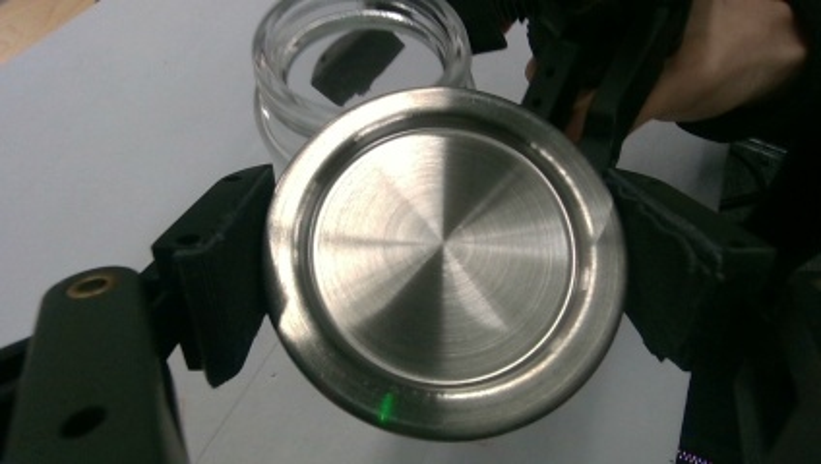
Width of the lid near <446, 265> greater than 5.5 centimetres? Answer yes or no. yes
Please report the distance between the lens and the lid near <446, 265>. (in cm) approx. 8.3 centimetres
